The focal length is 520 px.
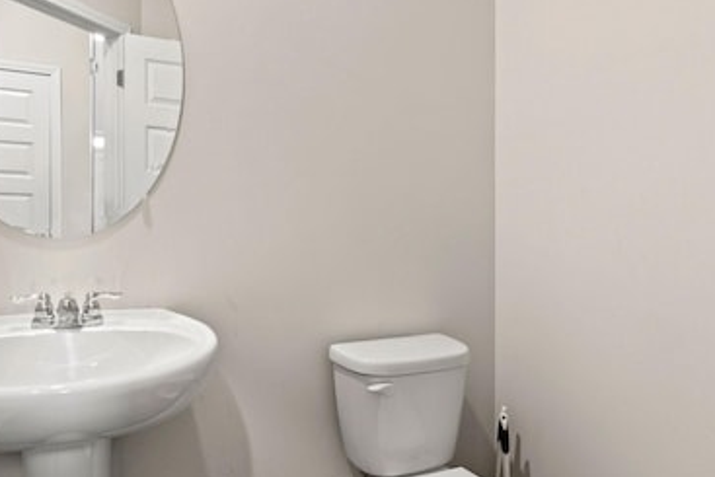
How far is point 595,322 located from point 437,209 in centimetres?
53

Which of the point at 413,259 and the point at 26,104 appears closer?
the point at 26,104

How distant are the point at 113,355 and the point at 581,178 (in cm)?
125

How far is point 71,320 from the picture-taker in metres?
1.09

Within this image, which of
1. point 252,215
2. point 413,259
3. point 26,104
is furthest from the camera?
point 413,259

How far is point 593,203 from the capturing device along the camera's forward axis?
4.68ft

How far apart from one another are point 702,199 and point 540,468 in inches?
35.2

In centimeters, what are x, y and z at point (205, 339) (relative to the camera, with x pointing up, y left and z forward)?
(-20, 31, 103)

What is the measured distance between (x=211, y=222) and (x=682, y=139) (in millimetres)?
1116

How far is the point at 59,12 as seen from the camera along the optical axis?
45.2 inches

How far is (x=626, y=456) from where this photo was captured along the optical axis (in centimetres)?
136

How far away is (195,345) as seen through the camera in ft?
3.30

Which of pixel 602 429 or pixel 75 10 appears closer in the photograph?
pixel 75 10

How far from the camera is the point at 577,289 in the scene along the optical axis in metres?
1.48

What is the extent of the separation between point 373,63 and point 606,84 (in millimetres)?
620

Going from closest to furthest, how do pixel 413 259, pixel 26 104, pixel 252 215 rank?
pixel 26 104 < pixel 252 215 < pixel 413 259

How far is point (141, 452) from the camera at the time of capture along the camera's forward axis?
1.27 m

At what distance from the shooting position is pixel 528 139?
5.33ft

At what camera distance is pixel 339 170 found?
1.49 metres

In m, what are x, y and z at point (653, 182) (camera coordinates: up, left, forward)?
(0.14, -0.68, 1.28)

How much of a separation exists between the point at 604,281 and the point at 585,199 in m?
0.22

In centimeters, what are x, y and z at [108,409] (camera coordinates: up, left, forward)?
(-27, 39, 80)

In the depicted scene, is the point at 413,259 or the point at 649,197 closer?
the point at 649,197
